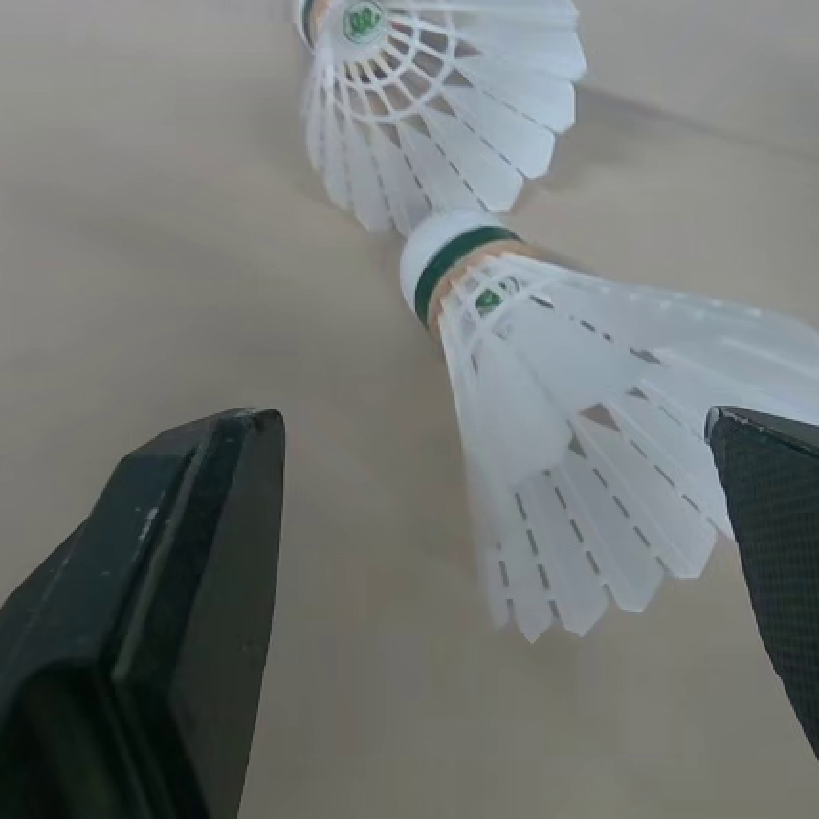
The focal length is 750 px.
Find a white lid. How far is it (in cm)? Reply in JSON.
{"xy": [441, 226], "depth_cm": 14.4}
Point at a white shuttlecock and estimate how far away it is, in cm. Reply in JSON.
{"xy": [448, 67], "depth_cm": 17.3}
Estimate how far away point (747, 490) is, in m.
0.091
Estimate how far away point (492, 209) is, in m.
0.171
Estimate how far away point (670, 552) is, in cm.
12.3
